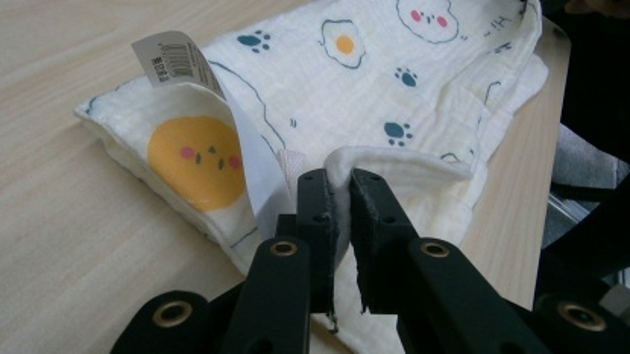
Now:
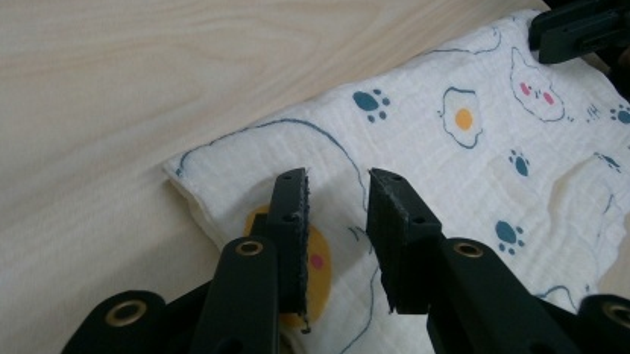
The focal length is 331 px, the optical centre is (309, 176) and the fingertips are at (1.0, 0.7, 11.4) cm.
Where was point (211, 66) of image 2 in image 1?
[122, 9]
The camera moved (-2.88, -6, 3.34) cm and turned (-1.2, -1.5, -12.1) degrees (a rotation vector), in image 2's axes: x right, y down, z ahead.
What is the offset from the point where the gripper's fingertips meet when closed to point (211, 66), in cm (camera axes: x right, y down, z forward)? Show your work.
Match in image 1: (122, 9)
Lens distortion: small
With the camera's turn undone = (122, 9) rotated by (1.2, 1.5, 12.1) degrees = (171, -32)
Shift in y = -32 - 66 = -98 px
Pixels from centre = -32 - 176 = -208 px
Depth = (focal length * move down - pixels from centre * move ahead) / shift = (331 * (-6) - (-208) * 3.34) / (-98) = (-1986 - (-694.72)) / (-98) = -1291.28 / (-98) = 13.2 cm
Right of the camera = (x - centre x) * depth / focal length = (211 - 309) * 13.2 / 331 = -3.9 cm
Down from the camera = (y - centre y) * depth / focal length = (66 - 176) * 13.2 / 331 = -4.4 cm
Offset = (right, down, depth) - fingertips = (-3.9, -4.4, 13.2) - (1.0, 0.7, 11.4) = (-4.9, -5.1, 1.8) cm
Is that point where the fingertips would close? no
